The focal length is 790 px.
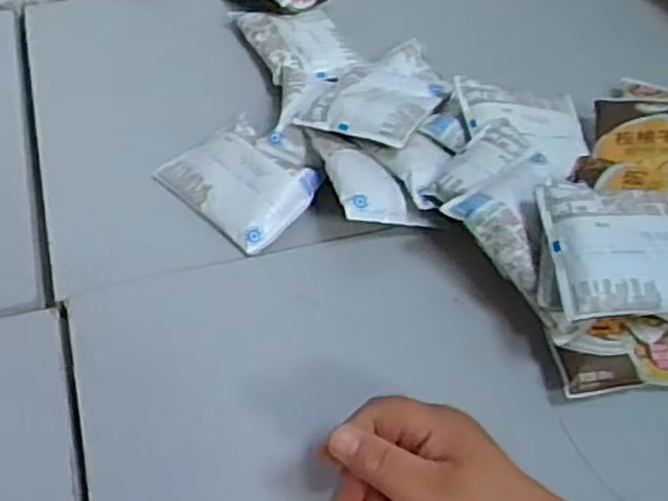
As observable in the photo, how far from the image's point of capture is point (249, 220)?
2.028 feet

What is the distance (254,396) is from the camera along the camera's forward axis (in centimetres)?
53.9

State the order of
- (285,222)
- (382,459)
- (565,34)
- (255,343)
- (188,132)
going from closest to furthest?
(382,459) < (255,343) < (285,222) < (188,132) < (565,34)

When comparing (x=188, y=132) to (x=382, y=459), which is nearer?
(x=382, y=459)

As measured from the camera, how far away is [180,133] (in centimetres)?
71.1

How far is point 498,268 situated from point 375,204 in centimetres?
10.3

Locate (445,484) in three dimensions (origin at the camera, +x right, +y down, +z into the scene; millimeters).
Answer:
(56, 119, 402)

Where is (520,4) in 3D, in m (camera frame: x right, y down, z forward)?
(0.228, -0.300, 0.967)

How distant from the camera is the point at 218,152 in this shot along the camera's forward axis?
2.140 feet

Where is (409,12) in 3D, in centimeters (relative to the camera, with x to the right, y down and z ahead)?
(10.1, -31.9, 106.0)

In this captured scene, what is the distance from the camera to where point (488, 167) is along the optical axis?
593mm

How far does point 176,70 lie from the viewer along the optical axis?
2.602ft

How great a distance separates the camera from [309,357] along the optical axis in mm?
554

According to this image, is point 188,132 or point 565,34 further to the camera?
point 565,34

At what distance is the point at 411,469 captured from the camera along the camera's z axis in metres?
0.41

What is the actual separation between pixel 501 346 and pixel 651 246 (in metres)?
0.12

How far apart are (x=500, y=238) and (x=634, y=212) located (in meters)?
0.09

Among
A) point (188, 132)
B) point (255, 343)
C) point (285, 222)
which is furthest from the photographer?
point (188, 132)

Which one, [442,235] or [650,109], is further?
[650,109]

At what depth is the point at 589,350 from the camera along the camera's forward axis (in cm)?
52.8

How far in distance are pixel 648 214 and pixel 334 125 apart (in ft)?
0.79

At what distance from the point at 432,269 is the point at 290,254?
10.7 cm

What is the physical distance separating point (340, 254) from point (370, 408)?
16.7 cm
